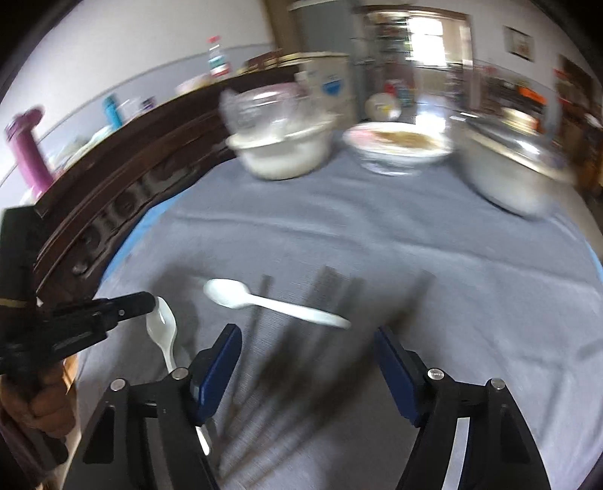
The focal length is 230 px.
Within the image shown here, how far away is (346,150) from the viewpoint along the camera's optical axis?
0.417 metres

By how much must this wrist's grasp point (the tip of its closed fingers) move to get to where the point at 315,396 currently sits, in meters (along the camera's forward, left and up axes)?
(0.025, -0.006, -0.061)

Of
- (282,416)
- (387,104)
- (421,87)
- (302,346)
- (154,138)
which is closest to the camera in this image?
(282,416)

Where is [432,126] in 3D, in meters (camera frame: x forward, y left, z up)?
(2.137, -1.554, 1.709)

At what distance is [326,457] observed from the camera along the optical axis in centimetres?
12.1

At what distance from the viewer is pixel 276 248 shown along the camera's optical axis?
264mm

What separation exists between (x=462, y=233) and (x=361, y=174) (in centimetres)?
18.6

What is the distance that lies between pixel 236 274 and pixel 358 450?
0.686ft

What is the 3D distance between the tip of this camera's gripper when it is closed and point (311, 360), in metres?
0.059

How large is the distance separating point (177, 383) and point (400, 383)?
84mm

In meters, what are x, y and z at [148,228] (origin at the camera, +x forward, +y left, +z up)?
(0.361, 0.296, 0.071)

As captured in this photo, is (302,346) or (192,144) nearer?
(302,346)

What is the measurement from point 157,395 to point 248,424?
120 mm

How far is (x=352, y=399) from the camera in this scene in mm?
148

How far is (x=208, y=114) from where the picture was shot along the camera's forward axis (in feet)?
1.396

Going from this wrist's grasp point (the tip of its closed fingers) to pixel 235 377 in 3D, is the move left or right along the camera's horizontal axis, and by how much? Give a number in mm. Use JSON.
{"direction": "left", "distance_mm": 60}

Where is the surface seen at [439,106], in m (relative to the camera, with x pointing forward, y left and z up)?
(2.837, -2.357, 2.812)

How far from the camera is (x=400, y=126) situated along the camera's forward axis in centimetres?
41.1

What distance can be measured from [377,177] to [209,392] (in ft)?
1.150

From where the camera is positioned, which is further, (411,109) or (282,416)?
(411,109)

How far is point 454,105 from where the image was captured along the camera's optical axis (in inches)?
109.74

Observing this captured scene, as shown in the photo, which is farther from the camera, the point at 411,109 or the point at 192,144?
the point at 411,109

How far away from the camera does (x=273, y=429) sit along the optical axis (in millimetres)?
141

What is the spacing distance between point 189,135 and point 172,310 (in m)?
0.400

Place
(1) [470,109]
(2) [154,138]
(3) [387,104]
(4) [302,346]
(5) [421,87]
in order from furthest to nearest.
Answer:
(5) [421,87]
(1) [470,109]
(3) [387,104]
(2) [154,138]
(4) [302,346]

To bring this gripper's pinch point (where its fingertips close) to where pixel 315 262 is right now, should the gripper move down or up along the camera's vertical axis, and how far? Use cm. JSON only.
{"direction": "up", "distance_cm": 4.0}

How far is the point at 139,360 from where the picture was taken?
0.194 m
